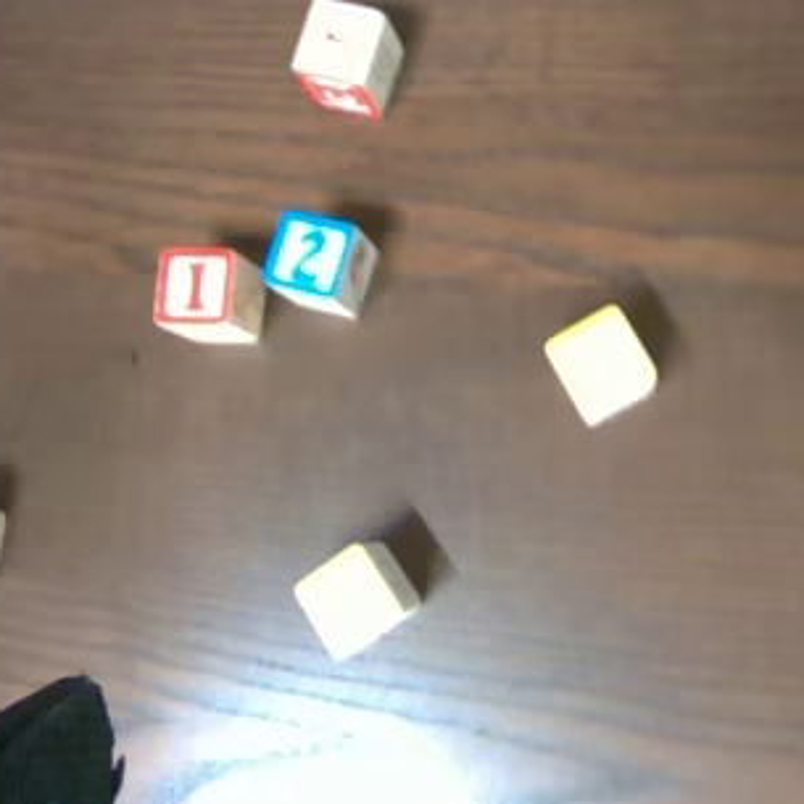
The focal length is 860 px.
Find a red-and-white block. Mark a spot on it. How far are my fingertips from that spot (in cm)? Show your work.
Where the fingertips would meet: pixel (501, 742), depth ≈ 9.5 cm
Red-and-white block: pixel (209, 288), depth ≈ 32.2 cm
Forward = object depth - fingertip depth = 32.2 - 9.5 = 22.7 cm
Right of the fingertips ≈ -11.1 cm
Down from the fingertips ≈ -8.8 cm
Distance = √(forward² + right² + down²) = √(22.7² + (-11.1)² + (-8.8)²) = 26.8 cm
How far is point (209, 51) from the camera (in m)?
0.37
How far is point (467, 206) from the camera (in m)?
0.34
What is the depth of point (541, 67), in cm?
34.4
